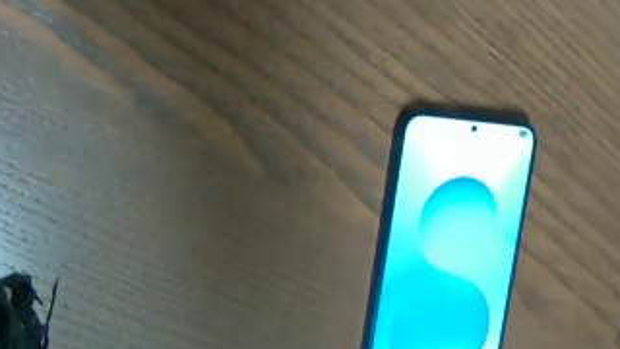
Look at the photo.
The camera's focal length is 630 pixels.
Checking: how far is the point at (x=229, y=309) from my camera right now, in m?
about 0.268 m
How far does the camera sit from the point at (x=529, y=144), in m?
about 0.301 m
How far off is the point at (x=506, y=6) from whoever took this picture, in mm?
about 290 mm
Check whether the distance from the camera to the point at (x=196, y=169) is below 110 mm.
no
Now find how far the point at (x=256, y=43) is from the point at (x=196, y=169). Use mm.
about 55 mm
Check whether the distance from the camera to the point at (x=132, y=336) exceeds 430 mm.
no
